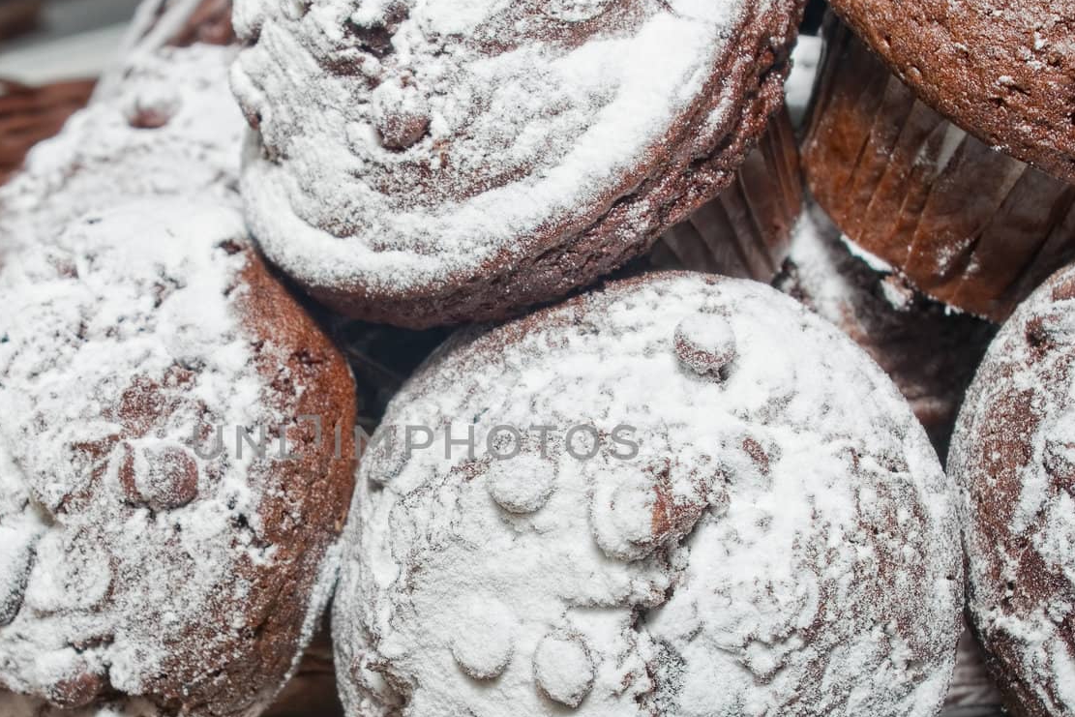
> How long would a straight line from the pleated baking cup at (744, 216) to the round muffin dome at (644, 594) be?
6.3 cm
> Given the pleated baking cup at (744, 216) and the round muffin dome at (644, 594), return the one farther from the camera.
The pleated baking cup
> Estimate how far from the lens the paper muffin liner at (938, 192) is.
22.9 cm
